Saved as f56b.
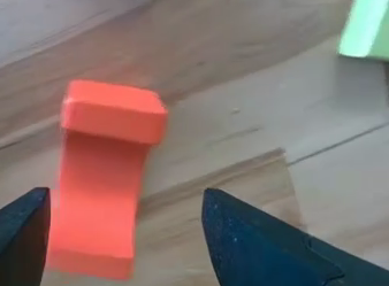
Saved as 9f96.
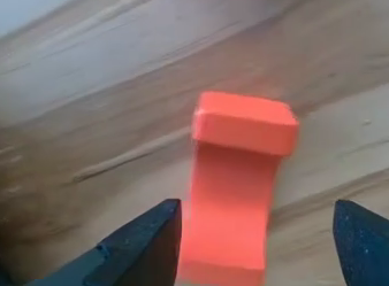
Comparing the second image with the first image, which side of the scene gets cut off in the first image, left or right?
Left.
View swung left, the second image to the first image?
No.
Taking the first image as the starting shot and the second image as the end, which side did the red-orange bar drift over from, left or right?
Left.
